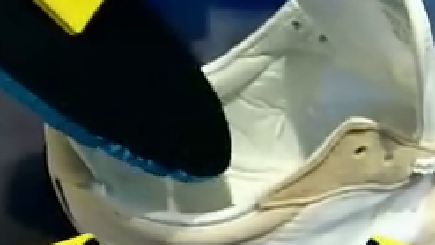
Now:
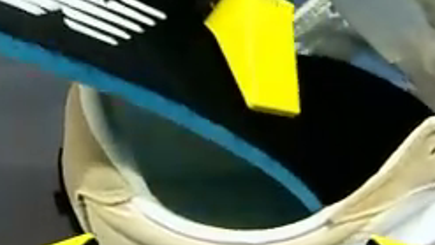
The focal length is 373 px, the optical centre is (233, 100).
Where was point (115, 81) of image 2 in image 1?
moved
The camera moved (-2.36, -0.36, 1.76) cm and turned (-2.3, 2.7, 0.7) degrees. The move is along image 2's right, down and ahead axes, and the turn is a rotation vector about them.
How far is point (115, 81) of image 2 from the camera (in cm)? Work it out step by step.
In image 1: it moved, so can't triangulate
Depth ≈ 8.0 cm
